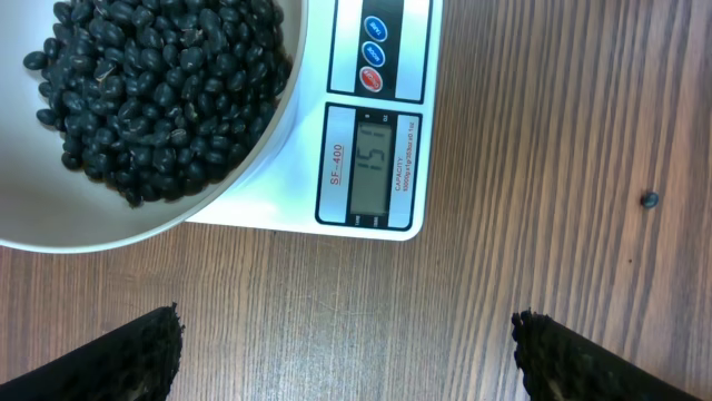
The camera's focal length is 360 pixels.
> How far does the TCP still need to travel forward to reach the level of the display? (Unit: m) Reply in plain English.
The remaining forward travel before the fingers are even with the display is 0.116 metres.
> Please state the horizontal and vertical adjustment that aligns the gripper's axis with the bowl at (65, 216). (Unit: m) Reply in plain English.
You point straight at the bowl after moving 0.121 metres left and 0.001 metres up.
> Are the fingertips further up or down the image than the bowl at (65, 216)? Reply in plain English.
In the image, the fingertips appear further down.
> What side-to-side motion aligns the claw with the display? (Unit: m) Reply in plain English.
Lining my fingers up with the display takes a sideways move of 0.007 metres right.
